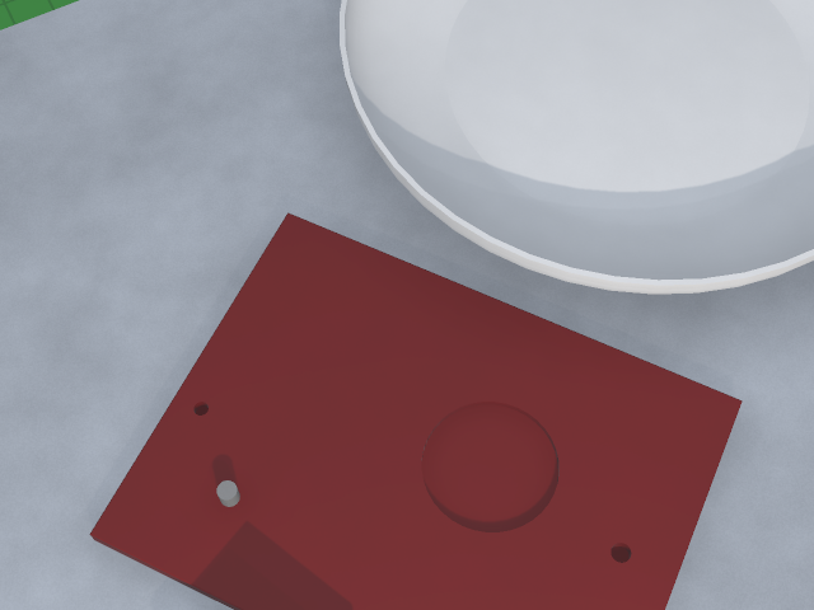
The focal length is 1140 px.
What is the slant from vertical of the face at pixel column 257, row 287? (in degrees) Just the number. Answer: 90
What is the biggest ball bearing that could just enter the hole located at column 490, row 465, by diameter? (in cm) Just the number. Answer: 5
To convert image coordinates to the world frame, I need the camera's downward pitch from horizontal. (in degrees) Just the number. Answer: 63
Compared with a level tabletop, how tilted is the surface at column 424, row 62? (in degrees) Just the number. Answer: 16
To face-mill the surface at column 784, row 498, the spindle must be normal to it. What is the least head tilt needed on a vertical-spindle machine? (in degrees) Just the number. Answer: 0
